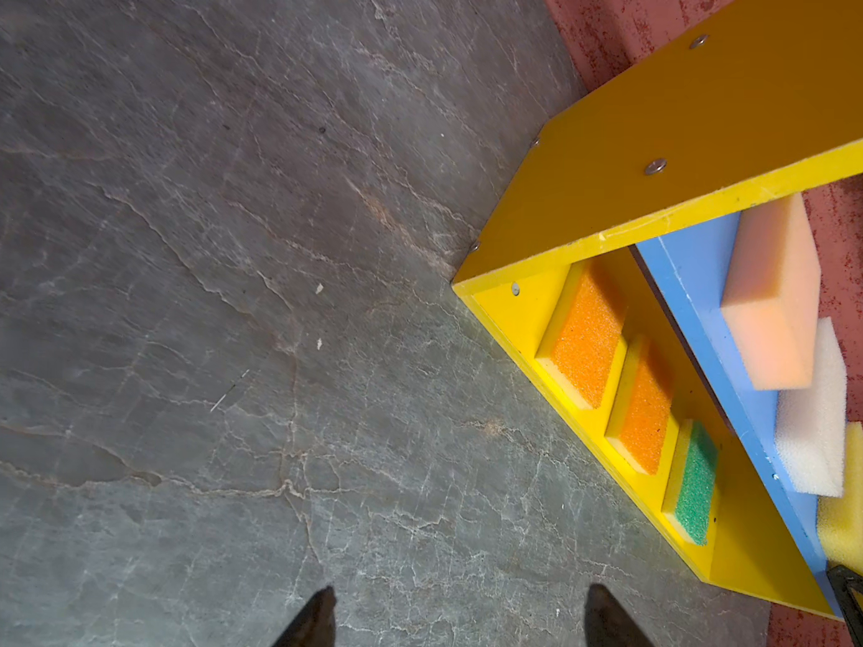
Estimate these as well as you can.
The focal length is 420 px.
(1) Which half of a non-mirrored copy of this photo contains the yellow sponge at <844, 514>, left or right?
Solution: Right.
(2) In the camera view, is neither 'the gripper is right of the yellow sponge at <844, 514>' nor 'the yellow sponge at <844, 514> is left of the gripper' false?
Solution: No.
